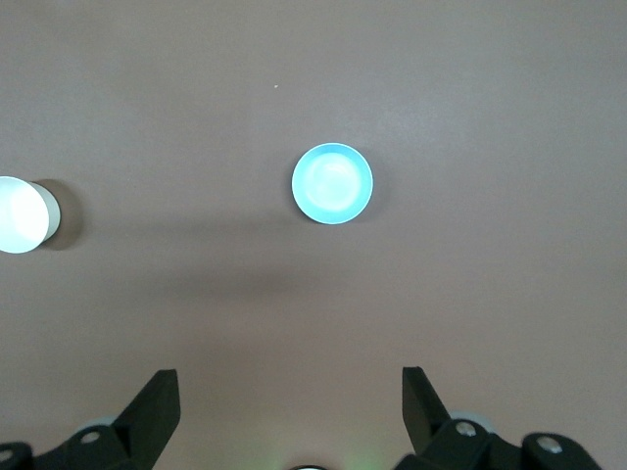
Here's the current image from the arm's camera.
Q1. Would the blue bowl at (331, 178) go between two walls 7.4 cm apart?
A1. No

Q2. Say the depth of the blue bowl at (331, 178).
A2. 59.5 cm

